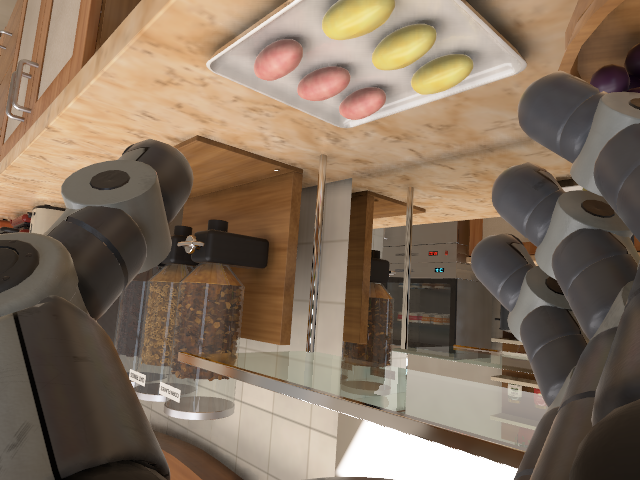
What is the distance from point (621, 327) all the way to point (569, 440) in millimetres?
24

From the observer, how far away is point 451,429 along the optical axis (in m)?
0.364

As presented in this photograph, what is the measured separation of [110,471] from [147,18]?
22.24 inches

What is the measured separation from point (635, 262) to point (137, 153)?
142 mm

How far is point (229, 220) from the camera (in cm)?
119.8

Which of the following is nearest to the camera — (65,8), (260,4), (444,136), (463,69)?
(260,4)

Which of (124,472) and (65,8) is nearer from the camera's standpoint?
(124,472)

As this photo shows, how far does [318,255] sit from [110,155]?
0.549m

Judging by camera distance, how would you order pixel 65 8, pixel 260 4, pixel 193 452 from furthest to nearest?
pixel 193 452, pixel 65 8, pixel 260 4

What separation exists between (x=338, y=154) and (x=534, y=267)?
79.2 cm

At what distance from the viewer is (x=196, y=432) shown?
145.2cm

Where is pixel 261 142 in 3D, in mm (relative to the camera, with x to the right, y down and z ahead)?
(-115, -191, 884)

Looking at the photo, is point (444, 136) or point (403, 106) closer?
point (403, 106)

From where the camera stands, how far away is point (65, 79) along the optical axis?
86.3 cm

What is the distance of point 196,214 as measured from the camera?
4.406 feet

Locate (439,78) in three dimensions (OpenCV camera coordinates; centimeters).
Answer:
(14.0, -18.9, 52.6)

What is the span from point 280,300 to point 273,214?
8.05 inches

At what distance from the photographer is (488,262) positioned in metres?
0.165

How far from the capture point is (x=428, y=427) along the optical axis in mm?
377

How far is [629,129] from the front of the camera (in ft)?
0.344

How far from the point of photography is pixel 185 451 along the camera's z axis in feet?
4.556

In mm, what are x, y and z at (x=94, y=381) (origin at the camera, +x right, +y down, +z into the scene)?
(-39, 24, 78)

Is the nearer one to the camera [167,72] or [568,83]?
[568,83]
